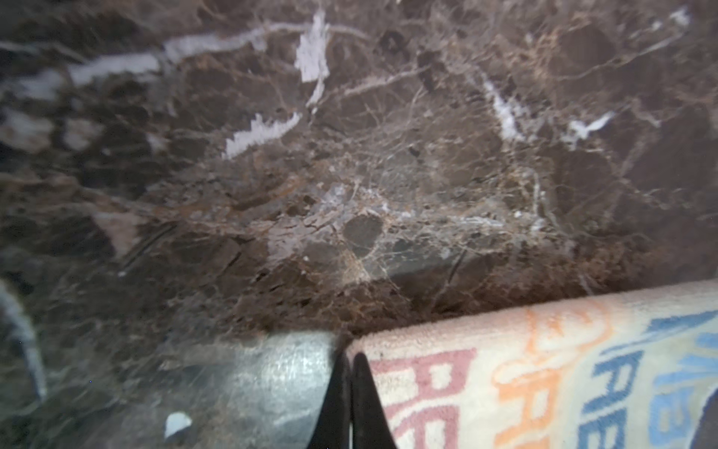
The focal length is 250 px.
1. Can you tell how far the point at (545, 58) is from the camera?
11.0 cm.
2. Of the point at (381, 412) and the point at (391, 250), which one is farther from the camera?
The point at (391, 250).
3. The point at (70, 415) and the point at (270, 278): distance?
8.4 cm.
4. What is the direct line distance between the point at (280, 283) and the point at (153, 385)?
5.9 cm.
